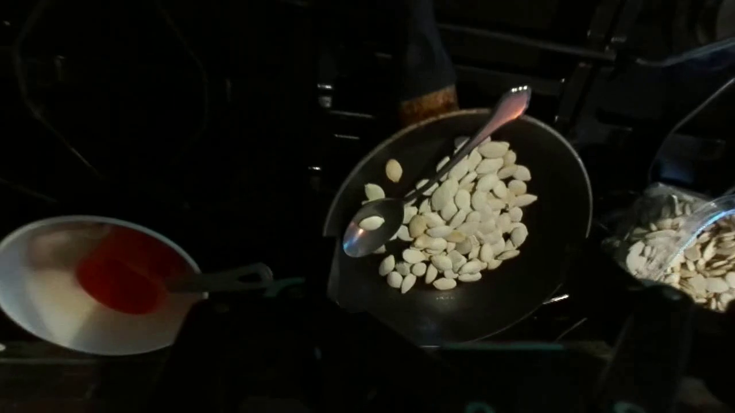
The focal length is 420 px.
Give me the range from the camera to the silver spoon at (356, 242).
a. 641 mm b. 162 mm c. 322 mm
c
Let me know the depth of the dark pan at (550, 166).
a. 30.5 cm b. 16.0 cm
a
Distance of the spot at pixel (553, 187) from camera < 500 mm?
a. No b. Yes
b
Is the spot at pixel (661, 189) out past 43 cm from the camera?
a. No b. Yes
a
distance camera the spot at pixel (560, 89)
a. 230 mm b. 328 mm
b
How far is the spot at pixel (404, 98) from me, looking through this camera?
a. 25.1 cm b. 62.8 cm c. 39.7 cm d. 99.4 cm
a
